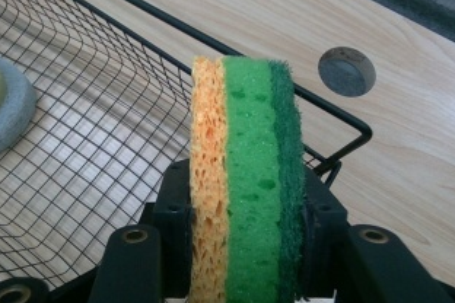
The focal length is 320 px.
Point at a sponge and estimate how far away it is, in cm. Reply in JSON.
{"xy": [247, 169], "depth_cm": 7.5}
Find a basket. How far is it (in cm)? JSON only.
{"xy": [13, 214], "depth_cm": 22.0}
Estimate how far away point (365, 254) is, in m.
0.07
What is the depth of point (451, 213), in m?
0.23
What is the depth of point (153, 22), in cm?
27.4
